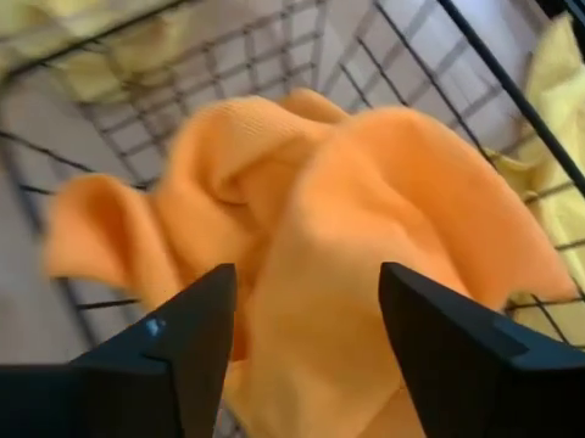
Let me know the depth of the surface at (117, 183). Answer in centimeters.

16.9 centimeters

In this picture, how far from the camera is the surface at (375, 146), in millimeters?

206 millimeters

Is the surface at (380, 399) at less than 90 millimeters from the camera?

no

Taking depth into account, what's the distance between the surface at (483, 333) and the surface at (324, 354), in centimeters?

12.0 centimeters

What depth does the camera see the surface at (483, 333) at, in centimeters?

6.8 centimeters

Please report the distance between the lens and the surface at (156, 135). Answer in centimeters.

29.5 centimeters

